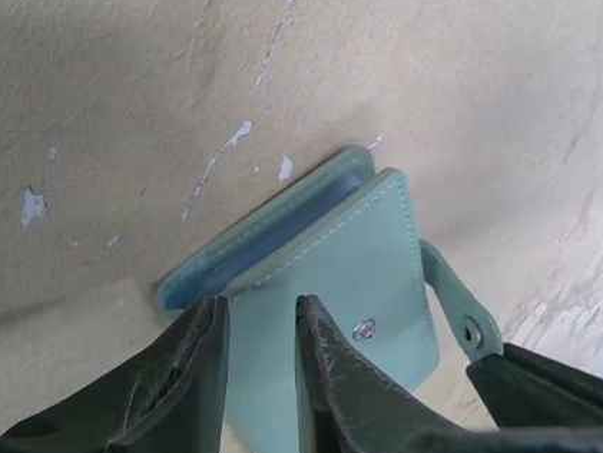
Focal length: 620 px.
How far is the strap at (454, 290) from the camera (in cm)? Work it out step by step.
Real size: about 3.9 cm
Opposite edges: (430, 244), (488, 354)
Size in pixels = sqrt((488 - 430)^2 + (354 - 244)^2) = 124 px
Distance = focal length * real size / size in pixels = 620 * 3.9 / 124 = 19.5 cm
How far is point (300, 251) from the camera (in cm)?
16.9
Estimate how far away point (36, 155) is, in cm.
12.6
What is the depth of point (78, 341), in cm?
15.2
